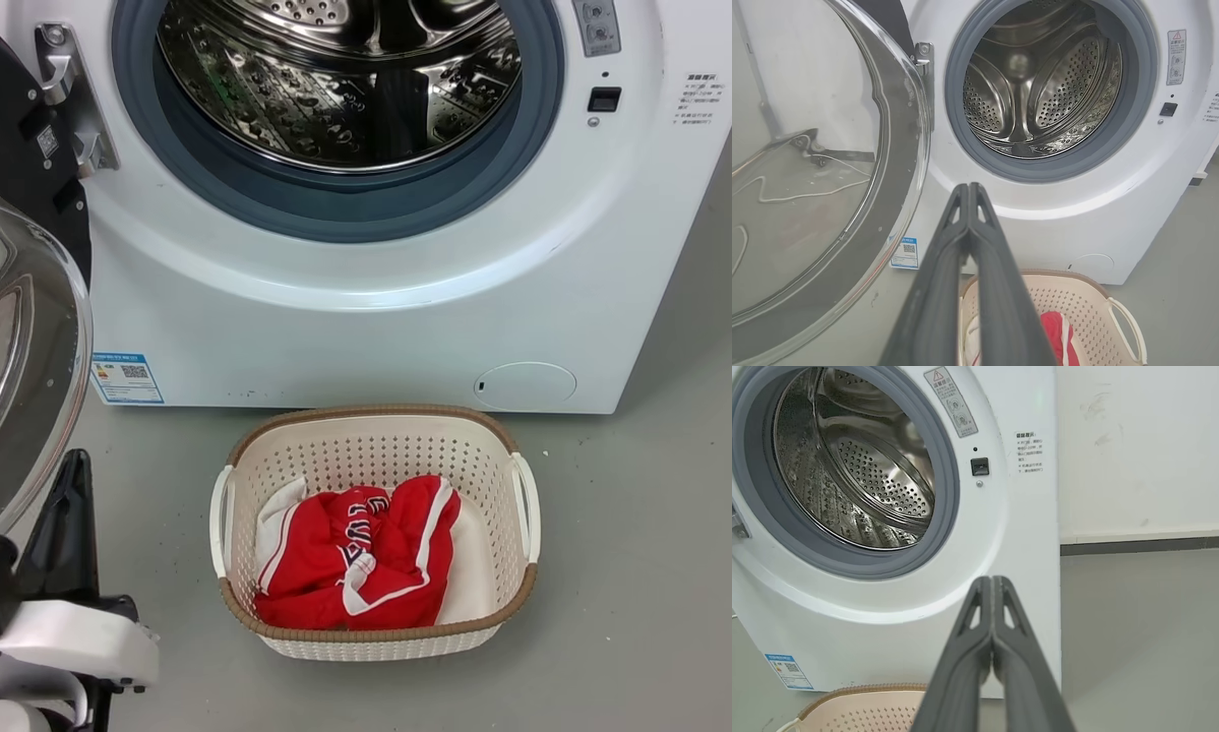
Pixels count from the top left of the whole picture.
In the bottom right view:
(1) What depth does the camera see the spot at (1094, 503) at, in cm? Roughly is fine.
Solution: 102 cm
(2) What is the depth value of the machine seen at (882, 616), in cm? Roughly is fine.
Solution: 58 cm
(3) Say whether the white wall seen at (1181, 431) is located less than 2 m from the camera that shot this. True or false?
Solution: True
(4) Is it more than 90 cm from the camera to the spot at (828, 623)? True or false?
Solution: False
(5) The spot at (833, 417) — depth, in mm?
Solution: 824 mm
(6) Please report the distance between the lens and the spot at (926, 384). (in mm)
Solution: 398 mm
